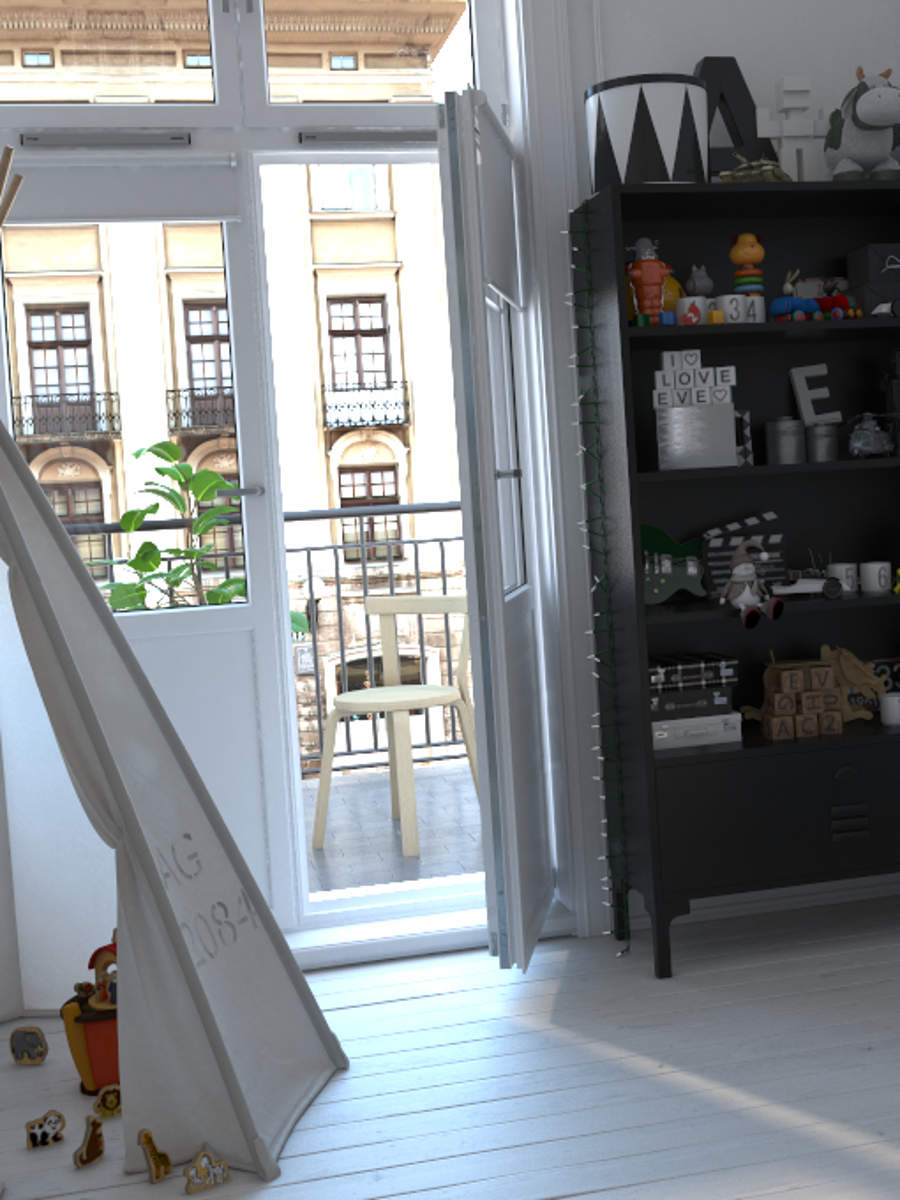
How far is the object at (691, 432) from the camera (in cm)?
342.9
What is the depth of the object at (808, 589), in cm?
349.8
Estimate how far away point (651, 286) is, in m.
3.350
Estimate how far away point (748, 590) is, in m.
3.292
